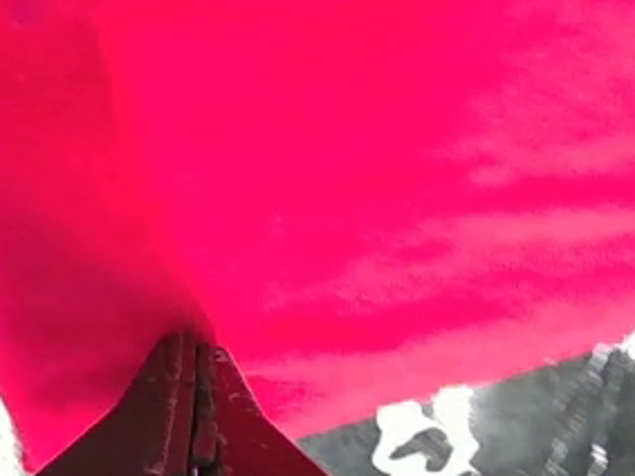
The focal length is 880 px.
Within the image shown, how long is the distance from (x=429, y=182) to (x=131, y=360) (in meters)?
0.057

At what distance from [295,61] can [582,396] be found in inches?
5.35

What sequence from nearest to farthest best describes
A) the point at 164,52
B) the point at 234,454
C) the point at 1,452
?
the point at 234,454, the point at 164,52, the point at 1,452

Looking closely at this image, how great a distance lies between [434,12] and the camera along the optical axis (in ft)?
0.418

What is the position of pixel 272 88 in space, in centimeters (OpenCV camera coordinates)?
(-0.7, -2.1, 12.6)

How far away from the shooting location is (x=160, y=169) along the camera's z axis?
0.416 ft

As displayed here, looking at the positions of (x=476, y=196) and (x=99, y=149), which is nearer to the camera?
(x=99, y=149)

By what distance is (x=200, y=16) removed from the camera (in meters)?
0.116

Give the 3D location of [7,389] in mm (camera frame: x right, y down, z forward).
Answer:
(-50, 25, 137)

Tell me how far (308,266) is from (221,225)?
18 mm

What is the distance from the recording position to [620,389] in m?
0.228

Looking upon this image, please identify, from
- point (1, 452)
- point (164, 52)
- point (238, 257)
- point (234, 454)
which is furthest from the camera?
point (1, 452)

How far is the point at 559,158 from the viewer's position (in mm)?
149

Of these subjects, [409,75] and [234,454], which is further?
[409,75]

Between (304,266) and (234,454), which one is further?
(304,266)

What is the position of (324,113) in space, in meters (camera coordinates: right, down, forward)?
(0.001, -0.018, 0.131)

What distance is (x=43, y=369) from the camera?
5.41 inches

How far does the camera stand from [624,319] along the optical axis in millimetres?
173

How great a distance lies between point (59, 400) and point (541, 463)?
5.60 inches

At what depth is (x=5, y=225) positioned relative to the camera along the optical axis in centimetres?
12.0

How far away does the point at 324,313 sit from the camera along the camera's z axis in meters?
0.151

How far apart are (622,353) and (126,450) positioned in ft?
0.511

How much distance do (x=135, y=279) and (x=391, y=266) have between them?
0.043m
